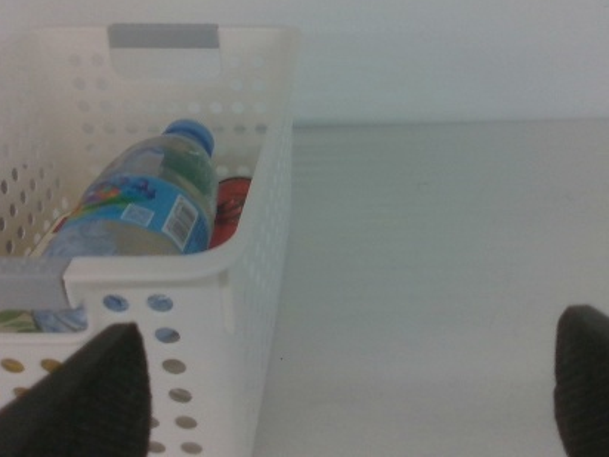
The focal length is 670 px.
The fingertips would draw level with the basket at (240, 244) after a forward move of 11.0 centimetres.
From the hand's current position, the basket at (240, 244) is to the left.
